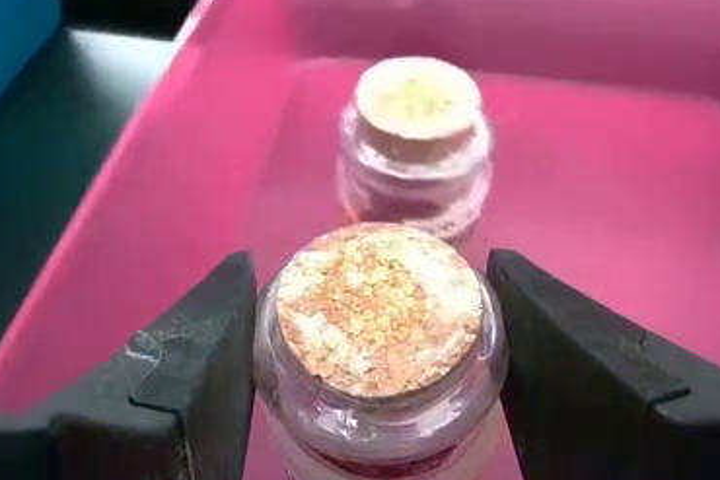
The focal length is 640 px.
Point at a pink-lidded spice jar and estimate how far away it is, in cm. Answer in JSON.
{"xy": [380, 348], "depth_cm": 8.2}
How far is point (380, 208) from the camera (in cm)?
16.1
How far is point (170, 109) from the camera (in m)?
0.160
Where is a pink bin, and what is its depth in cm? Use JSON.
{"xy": [701, 53], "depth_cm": 21.7}
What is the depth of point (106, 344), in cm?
14.3
